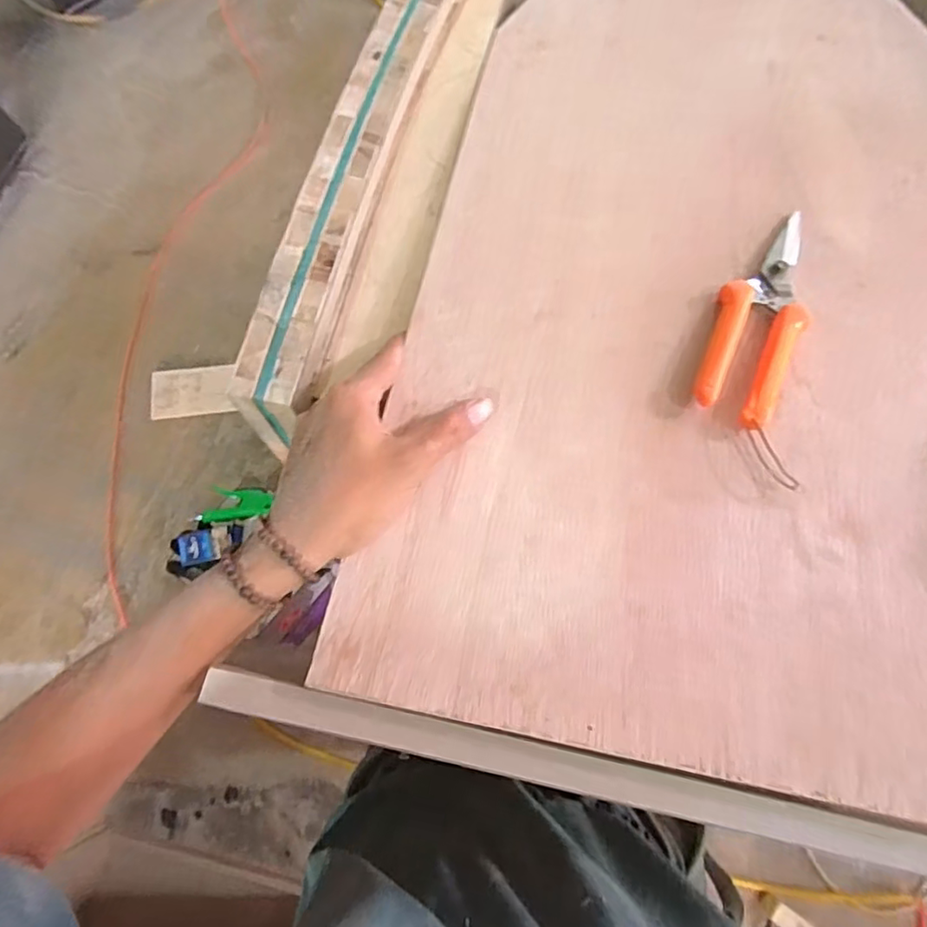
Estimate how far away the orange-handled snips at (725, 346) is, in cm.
37.5
